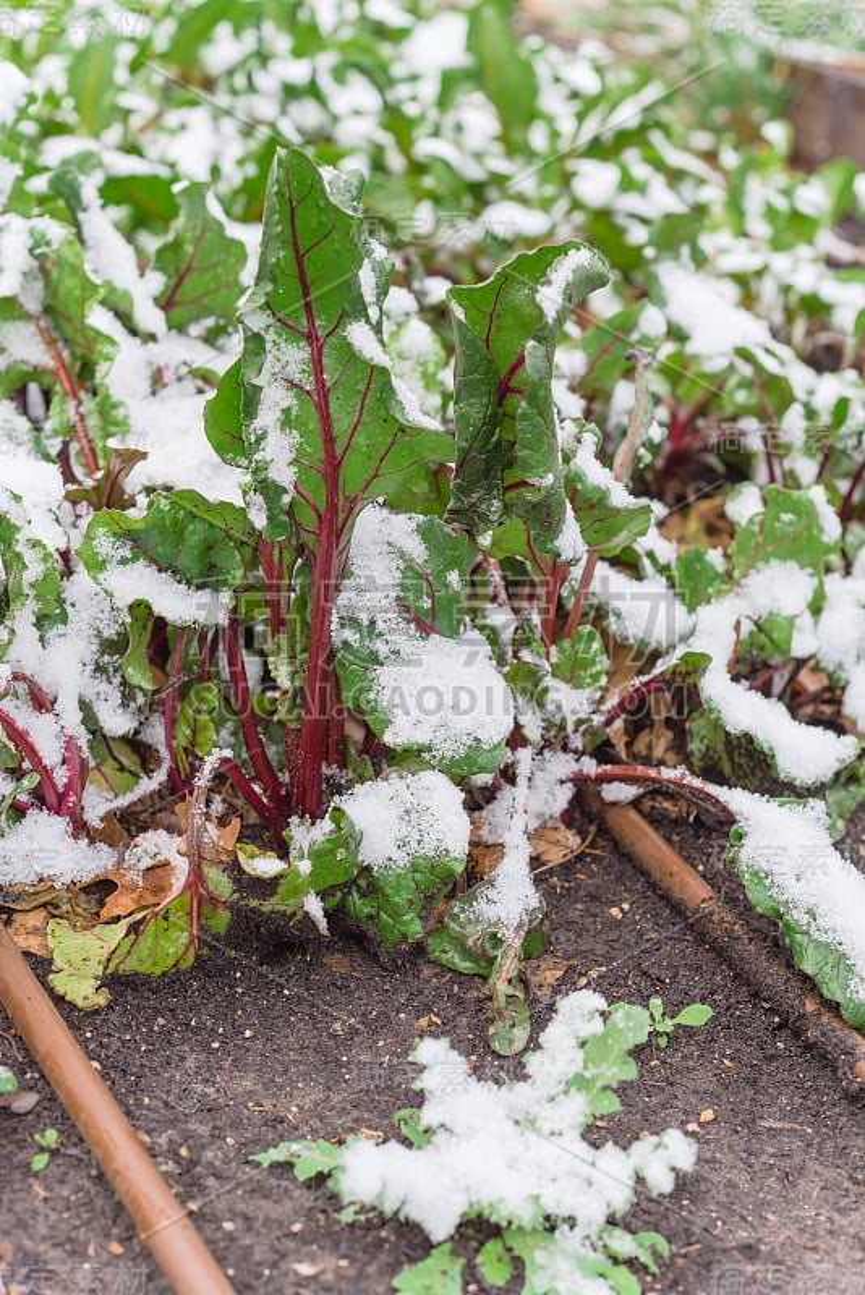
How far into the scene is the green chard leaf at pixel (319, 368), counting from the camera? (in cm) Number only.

66.5

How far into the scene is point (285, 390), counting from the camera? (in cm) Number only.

67.0

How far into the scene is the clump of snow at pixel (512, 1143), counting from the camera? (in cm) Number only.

65.1

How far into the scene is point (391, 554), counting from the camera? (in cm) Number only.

72.3

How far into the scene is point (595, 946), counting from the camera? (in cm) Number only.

76.9

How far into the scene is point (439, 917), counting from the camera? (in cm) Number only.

75.9

